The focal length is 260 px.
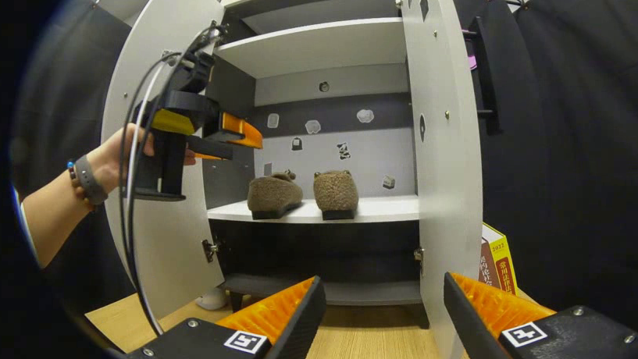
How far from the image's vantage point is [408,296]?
0.423 m

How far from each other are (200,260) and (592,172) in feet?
3.889

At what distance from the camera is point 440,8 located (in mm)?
157

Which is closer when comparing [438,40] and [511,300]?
[511,300]

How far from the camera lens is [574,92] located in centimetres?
47.1

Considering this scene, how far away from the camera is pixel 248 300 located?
2.054 ft

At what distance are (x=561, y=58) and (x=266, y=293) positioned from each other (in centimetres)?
128.6

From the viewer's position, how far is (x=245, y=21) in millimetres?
615

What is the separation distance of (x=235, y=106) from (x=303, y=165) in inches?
11.86

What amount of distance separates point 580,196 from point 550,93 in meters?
0.476

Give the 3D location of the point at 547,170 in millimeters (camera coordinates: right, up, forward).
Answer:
(844, 19, 646)

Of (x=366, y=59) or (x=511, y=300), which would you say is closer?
(x=511, y=300)

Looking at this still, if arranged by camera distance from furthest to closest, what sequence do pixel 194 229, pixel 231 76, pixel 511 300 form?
pixel 231 76 > pixel 194 229 > pixel 511 300

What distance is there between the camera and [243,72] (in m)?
0.705

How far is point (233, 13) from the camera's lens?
0.549 m

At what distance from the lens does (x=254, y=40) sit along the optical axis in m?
0.509

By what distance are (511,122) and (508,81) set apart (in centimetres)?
19.9

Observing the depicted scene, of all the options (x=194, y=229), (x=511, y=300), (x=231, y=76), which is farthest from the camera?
(x=231, y=76)

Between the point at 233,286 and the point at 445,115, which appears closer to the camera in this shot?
the point at 445,115

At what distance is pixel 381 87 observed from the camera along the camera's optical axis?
27.82 inches

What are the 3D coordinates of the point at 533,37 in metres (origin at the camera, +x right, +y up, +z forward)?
(0.869, 0.689, 0.586)

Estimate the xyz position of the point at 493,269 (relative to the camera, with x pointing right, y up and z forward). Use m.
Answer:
(0.353, -0.233, 0.403)

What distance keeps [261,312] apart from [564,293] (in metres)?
1.123
